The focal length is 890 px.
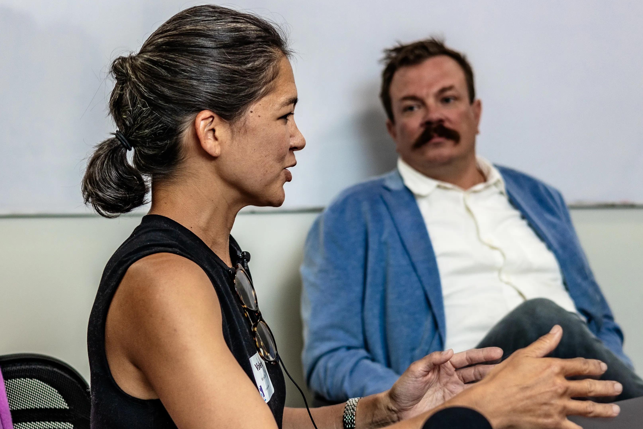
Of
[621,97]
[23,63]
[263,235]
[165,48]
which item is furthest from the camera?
[621,97]

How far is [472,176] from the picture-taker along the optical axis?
267 centimetres

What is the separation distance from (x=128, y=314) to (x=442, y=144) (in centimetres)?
155

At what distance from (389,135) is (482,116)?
13.9 inches

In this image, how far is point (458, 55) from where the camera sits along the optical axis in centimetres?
264

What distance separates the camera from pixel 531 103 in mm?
2904

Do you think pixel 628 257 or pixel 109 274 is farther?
pixel 628 257

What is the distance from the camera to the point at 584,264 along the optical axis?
8.71ft

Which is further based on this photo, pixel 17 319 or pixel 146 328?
pixel 17 319

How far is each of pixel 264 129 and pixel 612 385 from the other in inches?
24.1

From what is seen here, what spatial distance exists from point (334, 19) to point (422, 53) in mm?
269

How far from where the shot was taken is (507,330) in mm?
2122

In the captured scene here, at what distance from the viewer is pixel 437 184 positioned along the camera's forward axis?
258cm

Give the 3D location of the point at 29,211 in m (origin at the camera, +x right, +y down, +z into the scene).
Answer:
(-0.69, -0.01, 2.11)

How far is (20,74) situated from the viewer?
2.07m

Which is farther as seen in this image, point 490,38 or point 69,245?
point 490,38

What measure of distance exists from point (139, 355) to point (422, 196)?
156cm

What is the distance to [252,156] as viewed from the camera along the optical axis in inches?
52.2

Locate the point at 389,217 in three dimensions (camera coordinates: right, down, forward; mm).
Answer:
(192, 8, 2485)

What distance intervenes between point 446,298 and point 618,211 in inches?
36.3

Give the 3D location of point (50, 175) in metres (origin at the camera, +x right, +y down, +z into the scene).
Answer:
(-0.64, -0.09, 2.13)

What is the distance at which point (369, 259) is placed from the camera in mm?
2424

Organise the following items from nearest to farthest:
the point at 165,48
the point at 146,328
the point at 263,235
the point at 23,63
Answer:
the point at 146,328, the point at 165,48, the point at 23,63, the point at 263,235
